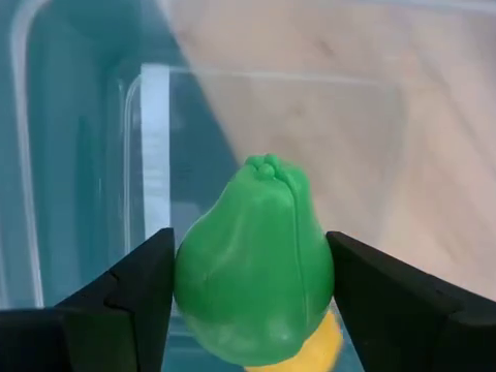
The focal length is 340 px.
Let's figure out how wide the green pear is.
A: 1.3 cm B: 2.3 cm C: 4.1 cm D: 0.7 cm

C

What distance separates the green pear from the camera?
A: 11.8 cm B: 5.7 cm C: 8.2 cm

C

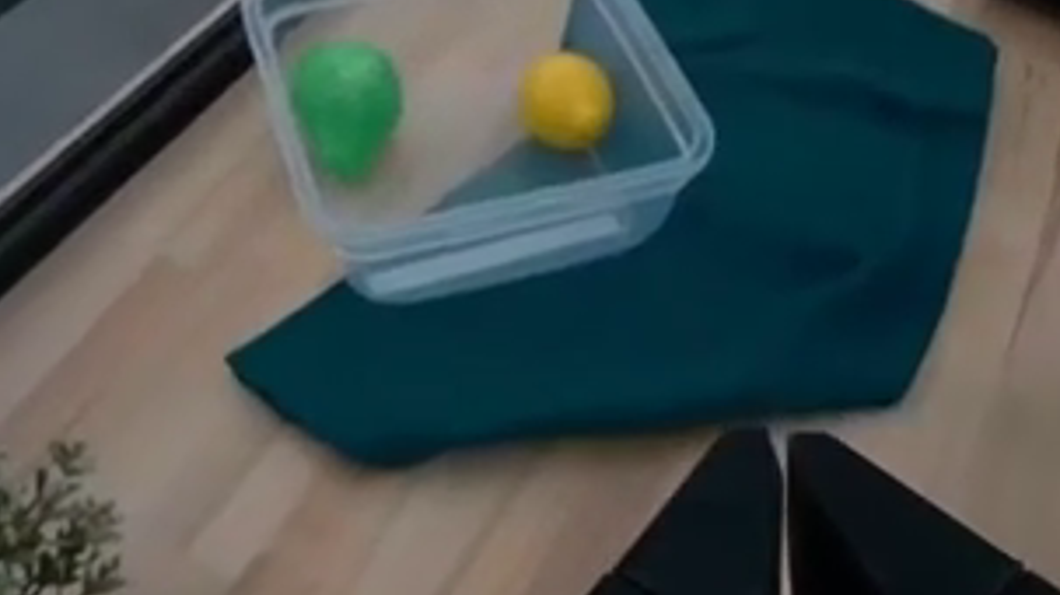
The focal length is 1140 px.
Let's figure out how wide the lemon is.
A: 4.4 cm B: 3.0 cm

A

What distance separates the green ball from the camera?
A: 338.3 cm B: 50.3 cm C: 179.2 cm D: 95.0 cm

B

